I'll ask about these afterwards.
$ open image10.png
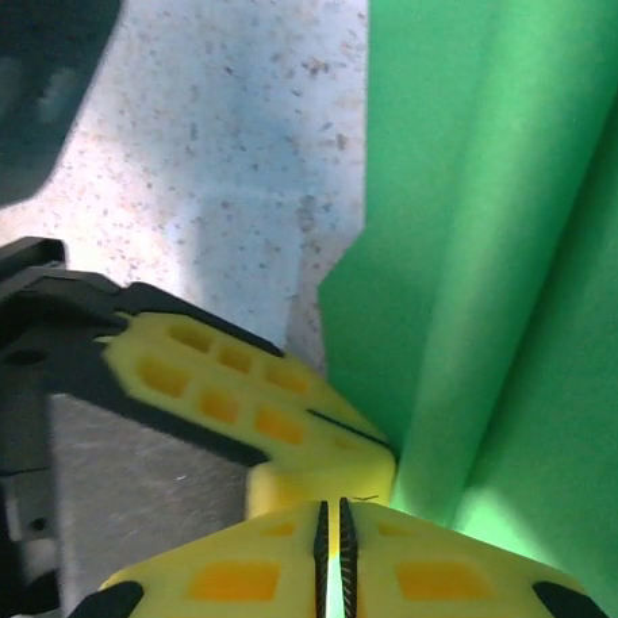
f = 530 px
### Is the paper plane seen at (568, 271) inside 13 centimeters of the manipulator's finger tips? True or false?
True

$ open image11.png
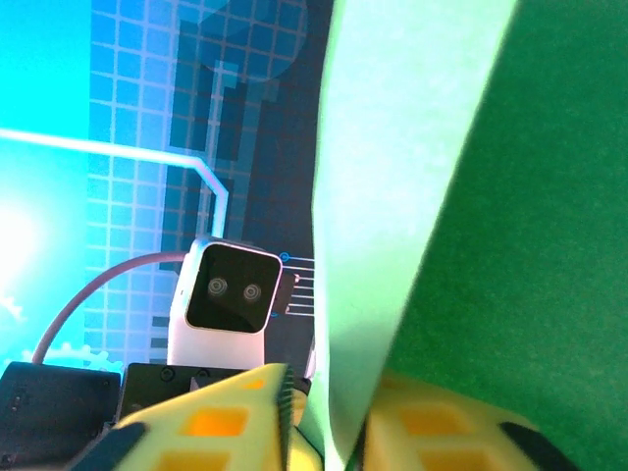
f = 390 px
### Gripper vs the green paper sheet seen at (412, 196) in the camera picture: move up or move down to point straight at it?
Up

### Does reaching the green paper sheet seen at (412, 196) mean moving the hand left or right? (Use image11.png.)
Right

